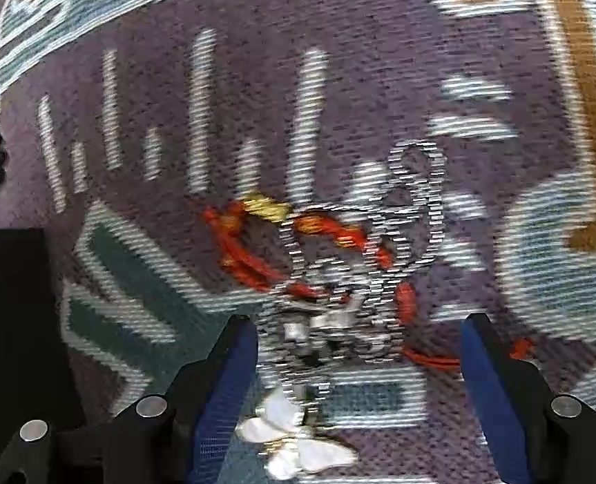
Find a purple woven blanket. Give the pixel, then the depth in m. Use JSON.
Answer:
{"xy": [321, 72], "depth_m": 0.129}

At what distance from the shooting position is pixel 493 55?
11.2 centimetres

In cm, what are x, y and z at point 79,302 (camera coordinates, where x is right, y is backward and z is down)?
(-9.4, -16.4, 2.7)

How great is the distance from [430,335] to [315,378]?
3.9 cm

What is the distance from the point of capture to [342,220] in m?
0.129

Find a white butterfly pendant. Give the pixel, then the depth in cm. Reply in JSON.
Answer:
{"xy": [297, 438], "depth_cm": 13.5}

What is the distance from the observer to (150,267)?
0.151 metres

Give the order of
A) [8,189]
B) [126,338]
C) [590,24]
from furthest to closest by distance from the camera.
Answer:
[8,189] > [126,338] > [590,24]

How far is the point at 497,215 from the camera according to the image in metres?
0.115

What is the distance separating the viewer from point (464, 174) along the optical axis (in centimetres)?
11.7

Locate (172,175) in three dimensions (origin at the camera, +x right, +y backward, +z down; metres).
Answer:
(-0.045, -0.147, -0.023)

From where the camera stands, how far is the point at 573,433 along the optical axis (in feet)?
0.200

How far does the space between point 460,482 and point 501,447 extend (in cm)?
6.3

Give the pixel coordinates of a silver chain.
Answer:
[418,182]

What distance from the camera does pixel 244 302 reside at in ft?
0.459

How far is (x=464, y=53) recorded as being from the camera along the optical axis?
11.5 centimetres

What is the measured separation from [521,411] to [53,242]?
184 millimetres

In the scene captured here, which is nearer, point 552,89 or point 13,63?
point 552,89

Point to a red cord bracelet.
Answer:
(244,257)

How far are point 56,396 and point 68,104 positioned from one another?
0.125 meters
